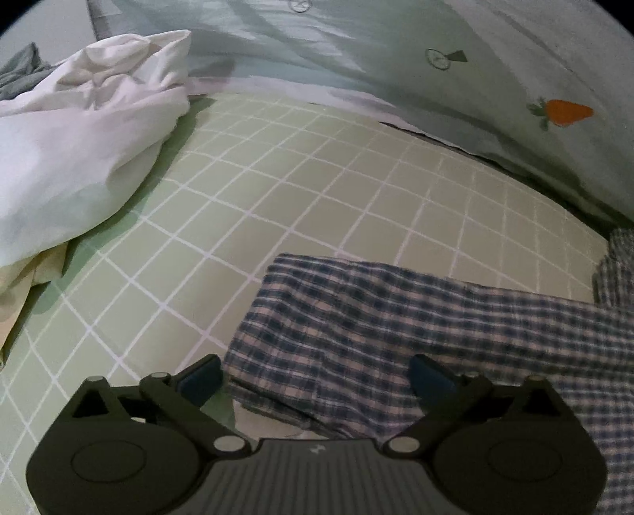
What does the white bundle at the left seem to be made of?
Soft fabric

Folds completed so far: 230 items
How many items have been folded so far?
230 items

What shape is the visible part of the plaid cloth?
It is roughly a long rectangle.

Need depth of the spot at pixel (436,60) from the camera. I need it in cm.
roughly 21.6 centimetres

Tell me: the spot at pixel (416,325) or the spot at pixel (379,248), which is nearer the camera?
the spot at pixel (416,325)

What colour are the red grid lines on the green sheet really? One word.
White

